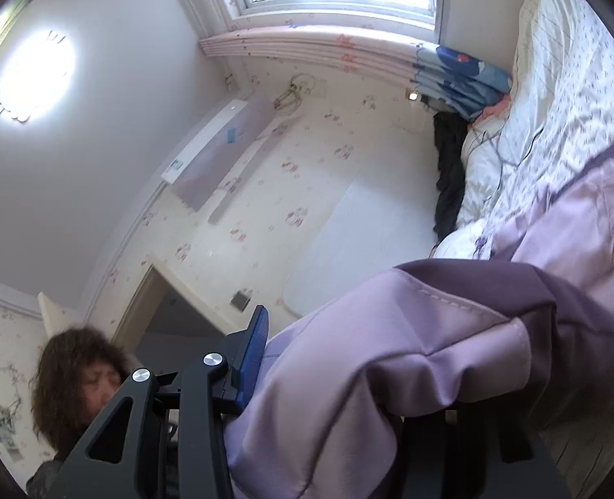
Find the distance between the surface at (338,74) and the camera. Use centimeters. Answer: 129.3 cm, roughly.
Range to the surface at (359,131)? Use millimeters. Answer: 1471 mm from the camera.
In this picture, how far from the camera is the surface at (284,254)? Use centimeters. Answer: Its depth is about 125.2 cm.
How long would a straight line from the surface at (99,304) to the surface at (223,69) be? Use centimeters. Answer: My estimate is 213.7 cm.
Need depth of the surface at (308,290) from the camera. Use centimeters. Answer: The surface at (308,290) sits about 117.0 cm away.
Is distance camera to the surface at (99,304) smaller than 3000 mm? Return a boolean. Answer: True
